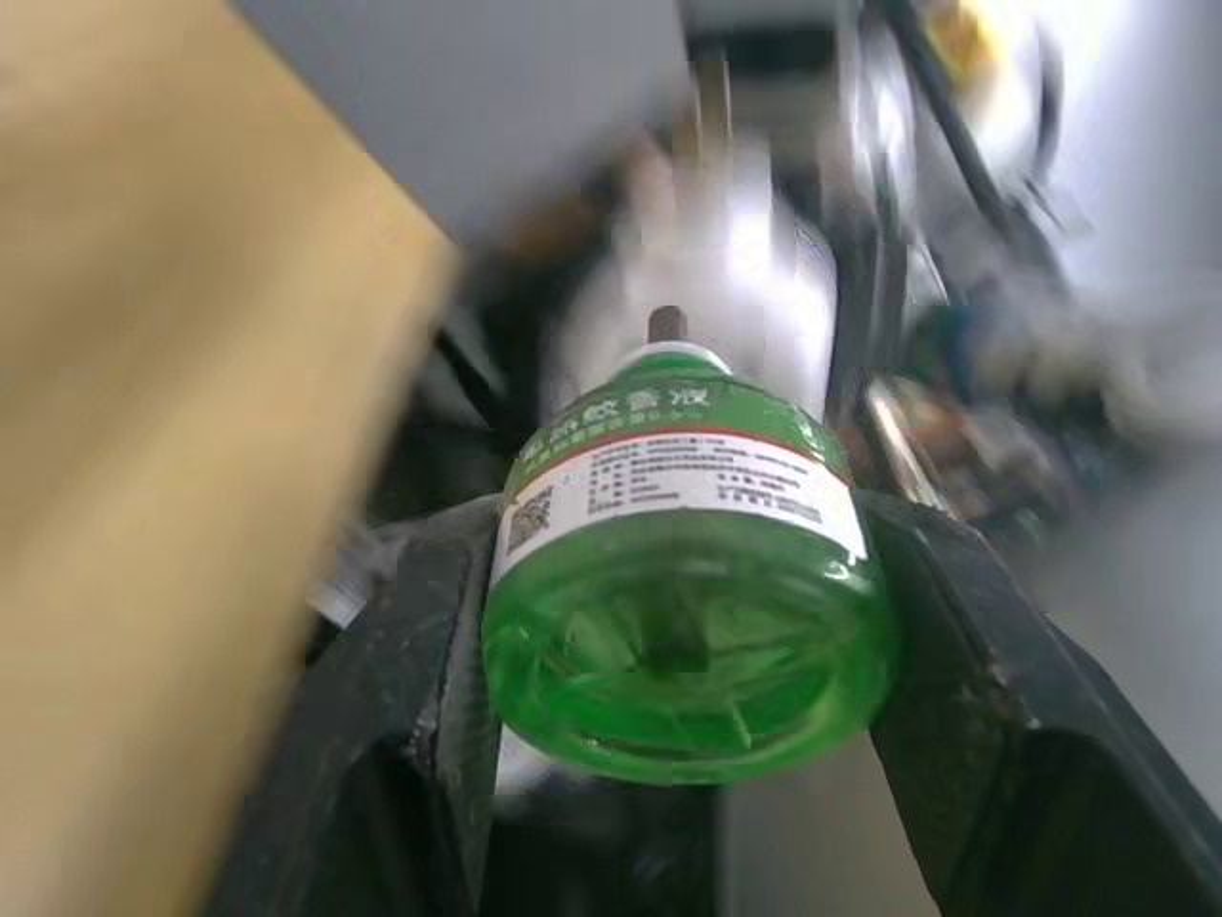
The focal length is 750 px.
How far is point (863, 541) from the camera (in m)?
0.073
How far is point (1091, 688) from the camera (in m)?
0.060
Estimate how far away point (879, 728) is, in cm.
7.7
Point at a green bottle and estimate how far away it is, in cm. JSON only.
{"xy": [676, 575], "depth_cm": 6.7}
